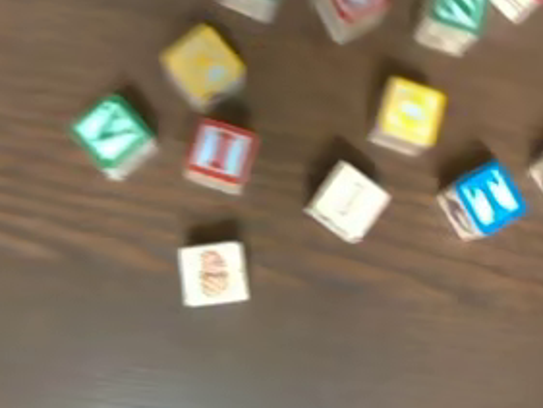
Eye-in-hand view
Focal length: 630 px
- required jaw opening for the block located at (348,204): 3.2 centimeters
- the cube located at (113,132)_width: 3.1 centimeters
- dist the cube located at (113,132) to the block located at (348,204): 12.7 centimeters
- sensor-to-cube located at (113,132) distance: 32.2 centimeters
